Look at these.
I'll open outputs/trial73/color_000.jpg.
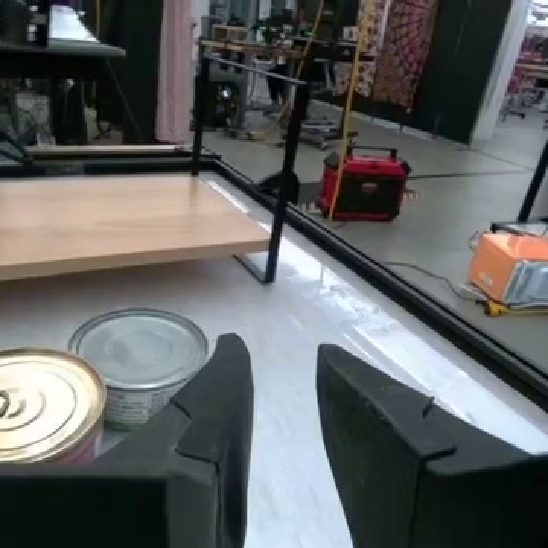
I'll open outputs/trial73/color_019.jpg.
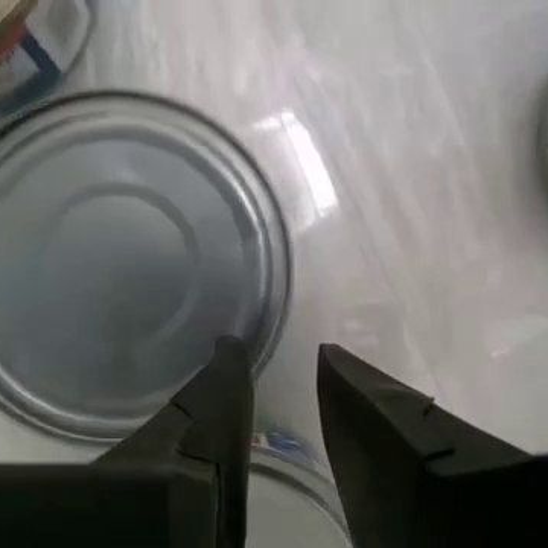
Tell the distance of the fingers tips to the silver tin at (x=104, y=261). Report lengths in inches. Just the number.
2.5

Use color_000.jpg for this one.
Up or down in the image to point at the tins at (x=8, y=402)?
down

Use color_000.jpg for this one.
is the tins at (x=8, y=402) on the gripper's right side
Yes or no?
no

